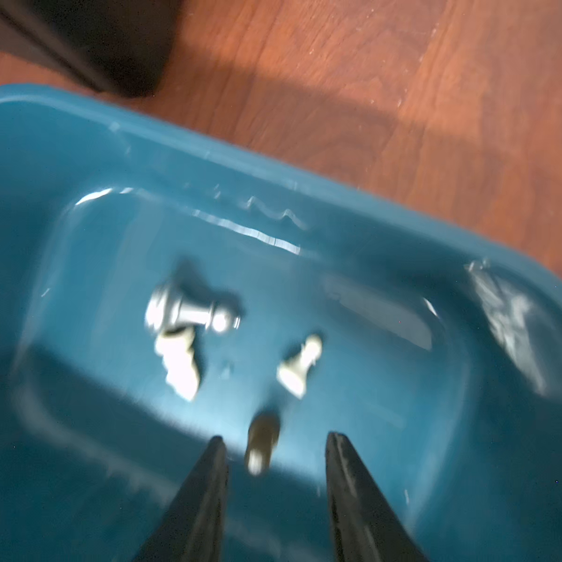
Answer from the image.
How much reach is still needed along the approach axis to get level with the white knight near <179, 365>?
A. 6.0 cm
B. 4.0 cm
A.
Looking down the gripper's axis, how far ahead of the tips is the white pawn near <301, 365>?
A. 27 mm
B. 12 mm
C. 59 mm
C.
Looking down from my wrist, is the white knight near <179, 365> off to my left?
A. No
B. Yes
B.
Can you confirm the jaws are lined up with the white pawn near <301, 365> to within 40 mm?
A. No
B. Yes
B.
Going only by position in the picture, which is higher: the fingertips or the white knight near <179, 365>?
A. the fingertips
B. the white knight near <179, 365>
B.
